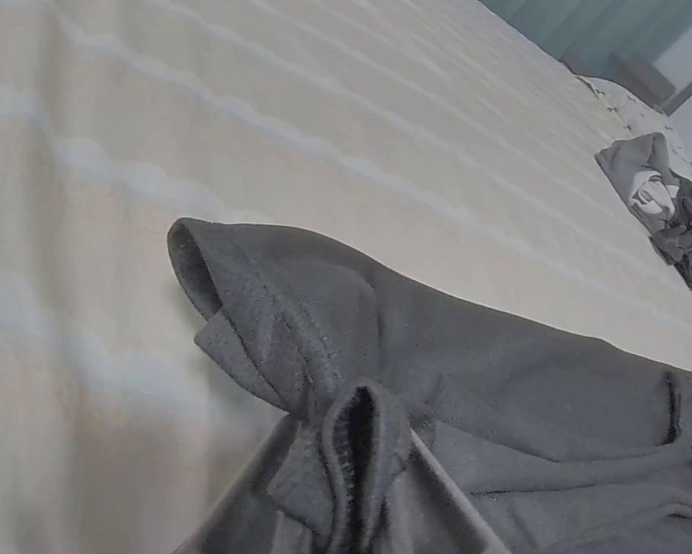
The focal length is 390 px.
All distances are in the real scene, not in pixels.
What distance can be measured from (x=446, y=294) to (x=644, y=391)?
7.65 inches

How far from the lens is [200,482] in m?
0.115

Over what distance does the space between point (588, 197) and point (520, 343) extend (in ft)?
1.187

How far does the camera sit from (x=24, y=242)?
0.378 ft

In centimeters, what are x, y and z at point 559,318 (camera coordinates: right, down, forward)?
(15.6, 3.4, 27.2)

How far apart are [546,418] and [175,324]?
19.3 centimetres

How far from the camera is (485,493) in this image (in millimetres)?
172

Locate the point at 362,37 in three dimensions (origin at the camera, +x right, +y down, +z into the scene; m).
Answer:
(0.018, -0.240, 0.353)

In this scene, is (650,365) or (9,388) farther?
(650,365)

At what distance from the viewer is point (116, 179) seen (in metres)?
0.147

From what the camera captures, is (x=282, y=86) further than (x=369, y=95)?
No

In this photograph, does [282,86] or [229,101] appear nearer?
[229,101]

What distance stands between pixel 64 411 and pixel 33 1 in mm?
223

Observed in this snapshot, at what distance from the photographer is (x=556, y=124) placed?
589mm

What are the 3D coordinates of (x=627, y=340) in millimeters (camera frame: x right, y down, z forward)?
(256, 66, 319)

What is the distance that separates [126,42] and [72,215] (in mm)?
123

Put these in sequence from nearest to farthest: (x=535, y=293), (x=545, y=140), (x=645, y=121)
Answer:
(x=535, y=293)
(x=545, y=140)
(x=645, y=121)

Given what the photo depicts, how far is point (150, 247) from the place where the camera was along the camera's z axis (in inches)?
5.65

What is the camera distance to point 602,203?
48.8cm

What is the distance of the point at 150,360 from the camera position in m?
0.125

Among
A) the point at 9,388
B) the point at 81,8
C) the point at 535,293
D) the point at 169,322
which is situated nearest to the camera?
the point at 9,388

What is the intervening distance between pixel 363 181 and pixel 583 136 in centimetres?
66.0

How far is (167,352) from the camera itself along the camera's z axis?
12.9cm
